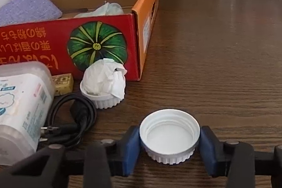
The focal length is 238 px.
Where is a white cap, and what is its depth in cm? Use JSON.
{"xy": [169, 136], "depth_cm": 14.8}
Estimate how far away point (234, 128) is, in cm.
18.3
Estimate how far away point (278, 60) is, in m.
0.266
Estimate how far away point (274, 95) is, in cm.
21.4
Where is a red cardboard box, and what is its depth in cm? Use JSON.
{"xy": [42, 43], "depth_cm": 20.9}
